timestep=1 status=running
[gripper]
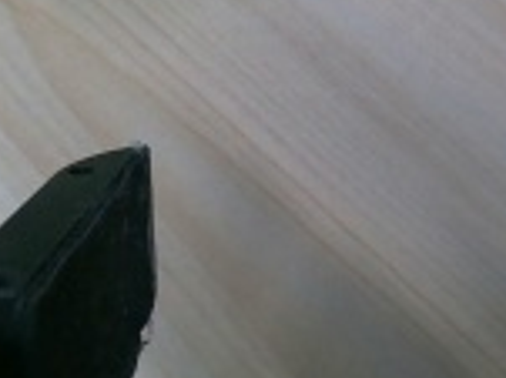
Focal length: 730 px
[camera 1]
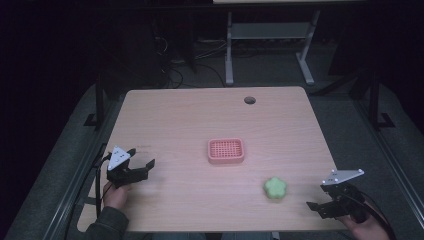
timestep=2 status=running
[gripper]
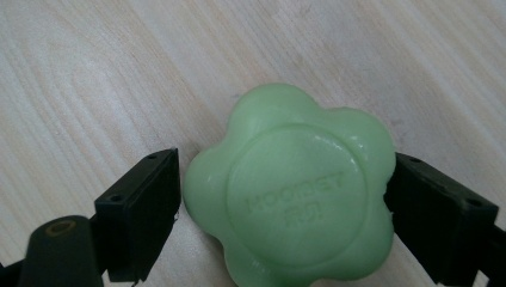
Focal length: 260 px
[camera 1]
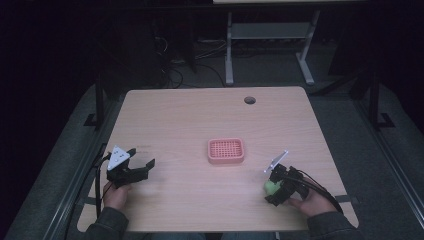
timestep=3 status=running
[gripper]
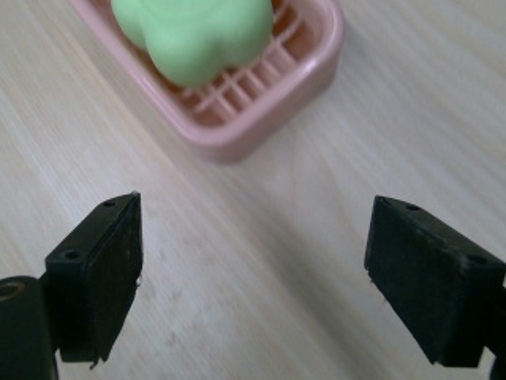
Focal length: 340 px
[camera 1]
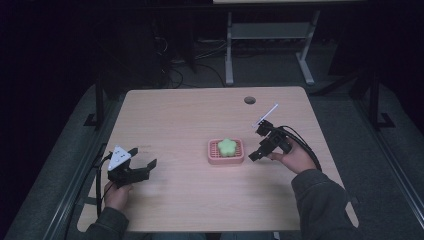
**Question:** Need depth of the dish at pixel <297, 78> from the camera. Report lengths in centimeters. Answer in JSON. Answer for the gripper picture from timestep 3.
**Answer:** {"answer_cm": 14.0}

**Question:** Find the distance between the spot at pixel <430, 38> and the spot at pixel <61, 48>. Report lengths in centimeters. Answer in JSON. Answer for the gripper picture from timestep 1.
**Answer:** {"answer_cm": 7.3}

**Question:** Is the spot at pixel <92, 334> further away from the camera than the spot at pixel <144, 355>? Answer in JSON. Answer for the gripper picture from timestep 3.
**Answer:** {"answer": false}

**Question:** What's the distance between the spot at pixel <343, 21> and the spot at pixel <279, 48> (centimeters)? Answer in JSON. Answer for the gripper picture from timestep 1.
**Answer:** {"answer_cm": 1.4}

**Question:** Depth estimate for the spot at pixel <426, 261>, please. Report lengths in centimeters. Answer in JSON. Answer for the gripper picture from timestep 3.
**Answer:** {"answer_cm": 7.8}

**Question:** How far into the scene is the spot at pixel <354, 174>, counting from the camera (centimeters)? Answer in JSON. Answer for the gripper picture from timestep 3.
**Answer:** {"answer_cm": 16.8}

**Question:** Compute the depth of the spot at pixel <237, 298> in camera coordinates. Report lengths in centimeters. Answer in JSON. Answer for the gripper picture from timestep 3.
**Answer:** {"answer_cm": 16.5}

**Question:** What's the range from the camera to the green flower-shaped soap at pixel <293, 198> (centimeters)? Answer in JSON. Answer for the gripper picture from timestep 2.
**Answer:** {"answer_cm": 6.6}

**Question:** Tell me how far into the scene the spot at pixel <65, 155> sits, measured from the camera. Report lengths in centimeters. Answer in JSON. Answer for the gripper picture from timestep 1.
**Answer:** {"answer_cm": 14.4}

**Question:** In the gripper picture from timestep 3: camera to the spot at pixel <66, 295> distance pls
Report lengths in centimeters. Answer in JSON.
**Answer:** {"answer_cm": 6.3}

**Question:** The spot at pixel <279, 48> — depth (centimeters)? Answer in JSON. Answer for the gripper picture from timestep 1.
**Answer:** {"answer_cm": 14.2}

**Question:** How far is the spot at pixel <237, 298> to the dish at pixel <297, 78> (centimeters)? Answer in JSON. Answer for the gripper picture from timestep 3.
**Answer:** {"answer_cm": 10.3}

